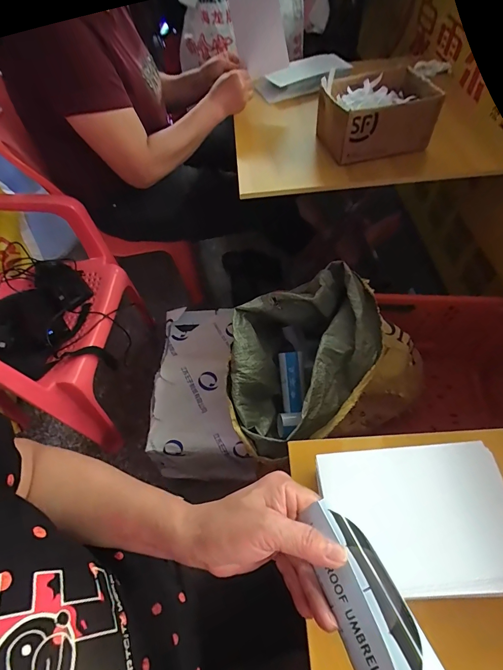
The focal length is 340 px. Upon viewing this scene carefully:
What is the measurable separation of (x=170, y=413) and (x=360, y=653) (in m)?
0.636

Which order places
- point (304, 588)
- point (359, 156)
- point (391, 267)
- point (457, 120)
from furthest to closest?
point (391, 267) → point (457, 120) → point (359, 156) → point (304, 588)

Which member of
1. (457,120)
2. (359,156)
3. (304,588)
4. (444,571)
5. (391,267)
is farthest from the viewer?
(391,267)

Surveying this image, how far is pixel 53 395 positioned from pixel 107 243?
0.455 m

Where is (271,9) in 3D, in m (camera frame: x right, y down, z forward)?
(0.048, -0.798, 0.845)

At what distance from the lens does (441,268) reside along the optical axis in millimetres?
1248

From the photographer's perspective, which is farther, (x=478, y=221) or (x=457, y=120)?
(x=478, y=221)

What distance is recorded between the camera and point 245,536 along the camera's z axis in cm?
24.4

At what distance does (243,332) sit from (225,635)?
47.1 centimetres

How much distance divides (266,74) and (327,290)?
24.94 inches

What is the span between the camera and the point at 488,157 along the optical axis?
75.9 cm

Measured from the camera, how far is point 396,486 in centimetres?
35.6

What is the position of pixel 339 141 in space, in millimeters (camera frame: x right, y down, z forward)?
(184, -405, 720)

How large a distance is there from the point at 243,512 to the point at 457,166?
2.734 ft

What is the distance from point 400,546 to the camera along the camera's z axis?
12.78 inches

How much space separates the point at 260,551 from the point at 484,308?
89.0 cm

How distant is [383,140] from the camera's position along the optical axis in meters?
0.719

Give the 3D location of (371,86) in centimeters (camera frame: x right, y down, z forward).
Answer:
(24.8, -51.3, 71.2)

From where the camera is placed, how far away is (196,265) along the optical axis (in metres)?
1.424

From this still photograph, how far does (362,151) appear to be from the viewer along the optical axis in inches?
28.71

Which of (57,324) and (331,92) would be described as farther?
(57,324)

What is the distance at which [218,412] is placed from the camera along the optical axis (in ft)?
2.589

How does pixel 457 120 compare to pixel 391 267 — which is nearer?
pixel 457 120
